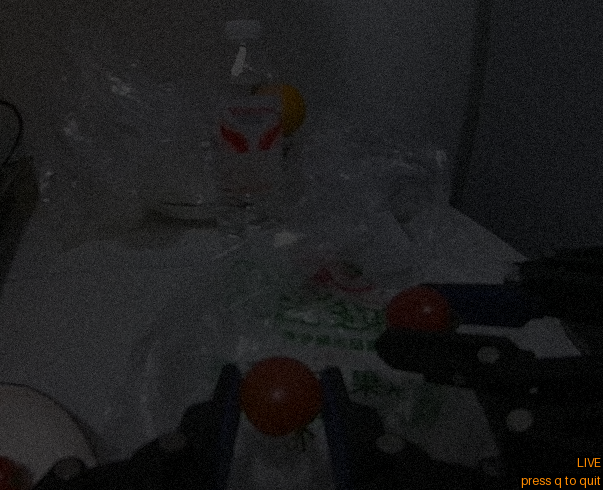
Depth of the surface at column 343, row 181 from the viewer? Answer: 289 mm
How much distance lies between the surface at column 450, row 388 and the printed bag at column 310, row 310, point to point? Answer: 124 mm
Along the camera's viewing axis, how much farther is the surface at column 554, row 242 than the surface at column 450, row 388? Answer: 280 mm
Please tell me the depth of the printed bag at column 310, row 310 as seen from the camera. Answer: 273 mm
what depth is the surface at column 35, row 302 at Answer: 265 mm
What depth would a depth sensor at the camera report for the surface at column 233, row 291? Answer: 259 mm
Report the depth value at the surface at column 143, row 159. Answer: 285 mm
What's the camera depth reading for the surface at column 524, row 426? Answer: 63 mm
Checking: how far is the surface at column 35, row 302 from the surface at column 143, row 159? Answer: 175 mm
